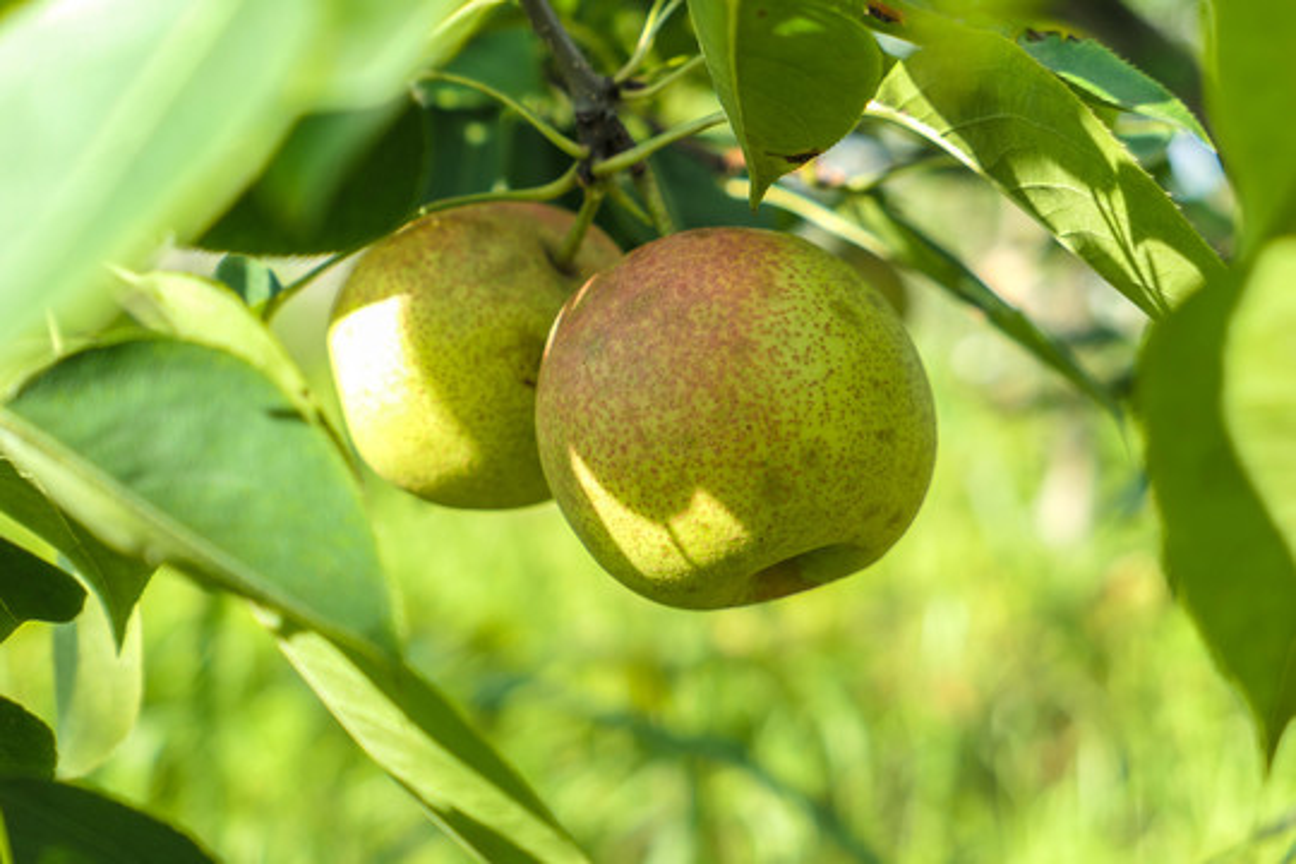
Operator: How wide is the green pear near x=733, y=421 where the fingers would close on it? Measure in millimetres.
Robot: 70 millimetres or so.
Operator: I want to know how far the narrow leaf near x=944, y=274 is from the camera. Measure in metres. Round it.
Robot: Approximately 0.42 metres.
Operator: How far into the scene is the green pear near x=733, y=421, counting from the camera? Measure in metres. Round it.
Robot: Around 0.32 metres.
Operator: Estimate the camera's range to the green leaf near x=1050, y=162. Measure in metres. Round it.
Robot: About 0.31 metres from the camera.
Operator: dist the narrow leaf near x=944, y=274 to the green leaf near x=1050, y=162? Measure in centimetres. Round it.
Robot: It's about 11 centimetres.
